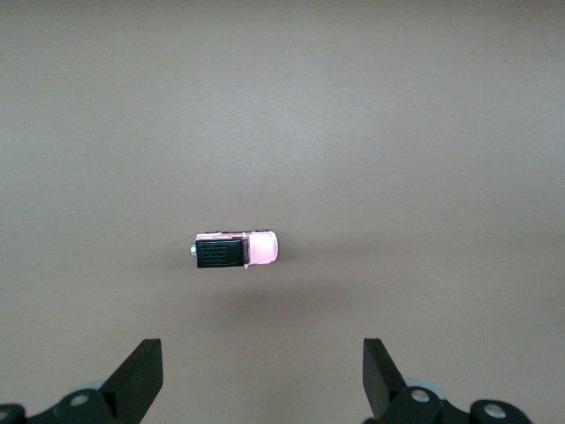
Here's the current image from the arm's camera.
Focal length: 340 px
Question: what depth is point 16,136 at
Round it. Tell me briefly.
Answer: Point 16,136 sits about 53cm away.

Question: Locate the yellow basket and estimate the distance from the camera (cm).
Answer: There isn't a yellow basket in this view.

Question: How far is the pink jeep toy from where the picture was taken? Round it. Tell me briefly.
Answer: 51cm.

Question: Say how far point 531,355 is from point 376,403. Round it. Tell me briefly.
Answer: roughly 63cm

